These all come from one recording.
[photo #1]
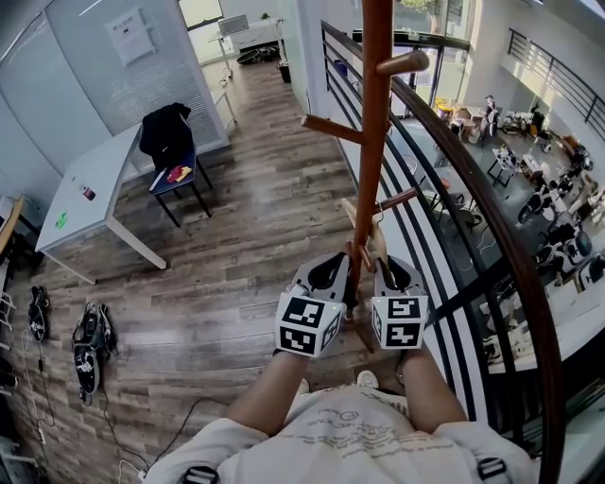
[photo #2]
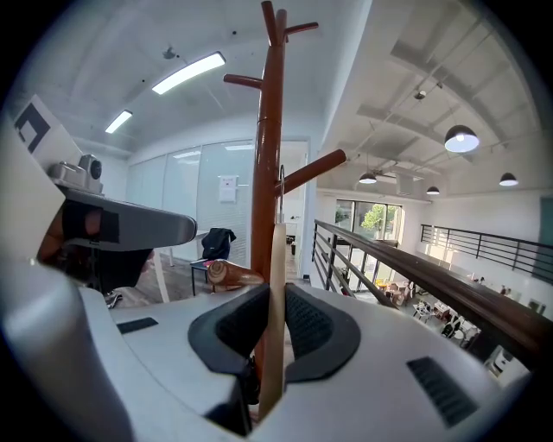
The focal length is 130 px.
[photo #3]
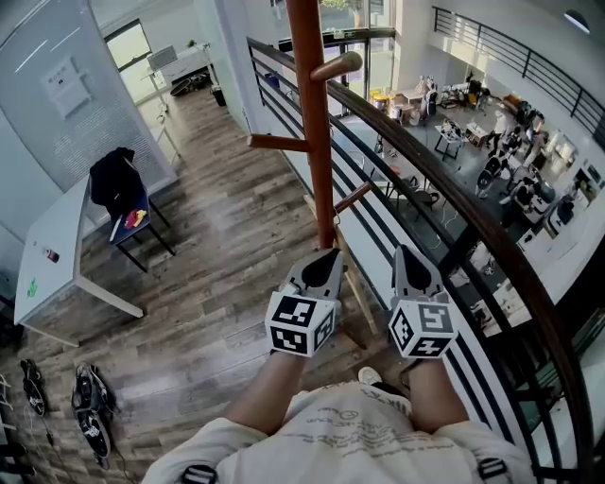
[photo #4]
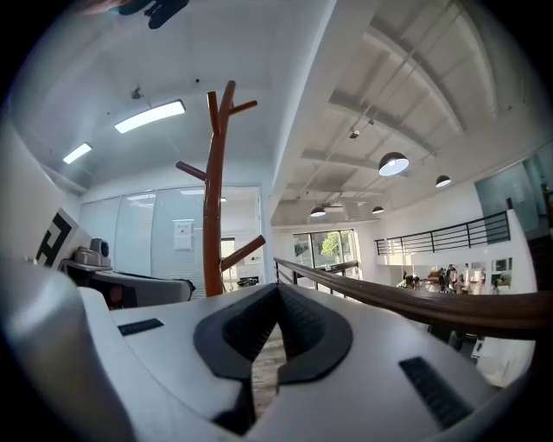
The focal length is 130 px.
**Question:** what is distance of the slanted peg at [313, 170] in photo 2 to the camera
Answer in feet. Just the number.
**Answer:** 0.4

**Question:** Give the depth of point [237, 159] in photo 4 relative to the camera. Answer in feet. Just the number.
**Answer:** 7.8

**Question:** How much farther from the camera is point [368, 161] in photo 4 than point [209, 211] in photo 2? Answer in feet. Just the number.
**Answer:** 3.2

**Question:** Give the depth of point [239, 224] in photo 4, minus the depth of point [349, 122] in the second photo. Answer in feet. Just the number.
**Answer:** 10.3

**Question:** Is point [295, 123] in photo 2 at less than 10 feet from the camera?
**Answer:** Yes.

